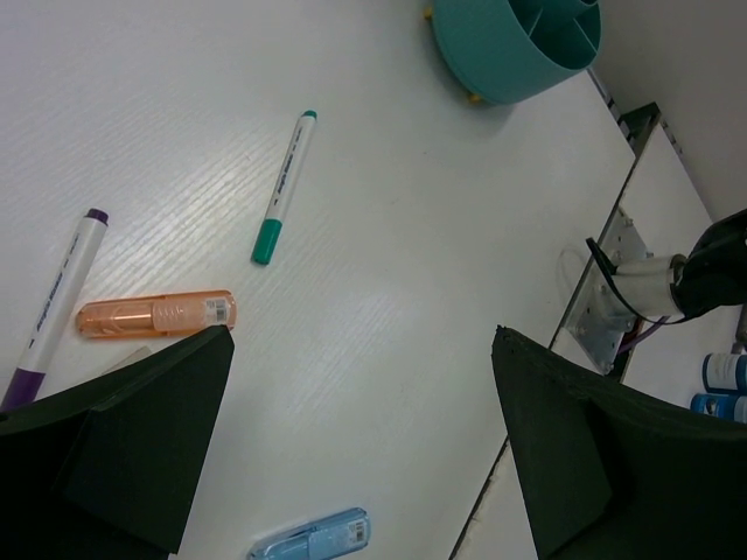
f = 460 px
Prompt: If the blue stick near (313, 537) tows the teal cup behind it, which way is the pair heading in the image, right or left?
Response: left

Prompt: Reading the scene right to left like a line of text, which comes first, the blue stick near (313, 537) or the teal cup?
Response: the teal cup

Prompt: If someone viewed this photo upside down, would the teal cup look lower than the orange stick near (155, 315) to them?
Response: yes

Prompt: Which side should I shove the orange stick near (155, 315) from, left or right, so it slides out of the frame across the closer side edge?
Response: right

